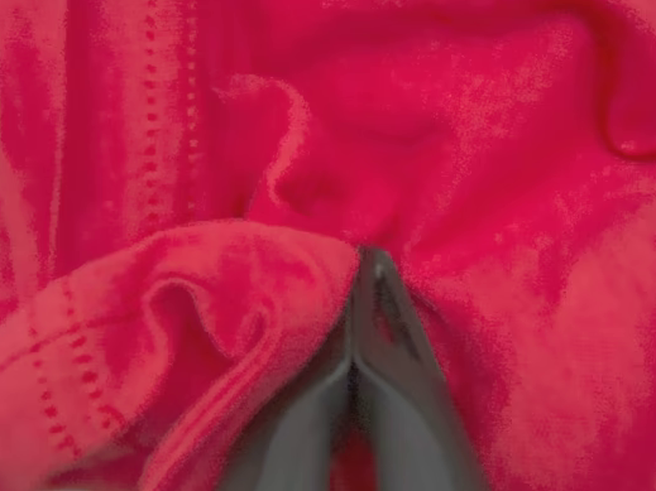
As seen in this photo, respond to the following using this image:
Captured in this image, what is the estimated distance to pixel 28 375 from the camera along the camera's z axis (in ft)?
0.249

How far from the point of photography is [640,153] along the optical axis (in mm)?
99

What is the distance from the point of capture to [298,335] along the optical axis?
76 mm

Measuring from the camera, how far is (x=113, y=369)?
0.252ft

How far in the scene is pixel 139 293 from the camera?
80 mm

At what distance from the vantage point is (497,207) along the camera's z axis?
0.101 m

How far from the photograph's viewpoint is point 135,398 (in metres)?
0.074

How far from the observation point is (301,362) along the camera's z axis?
0.254 ft

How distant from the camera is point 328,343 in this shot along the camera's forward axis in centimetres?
8.2
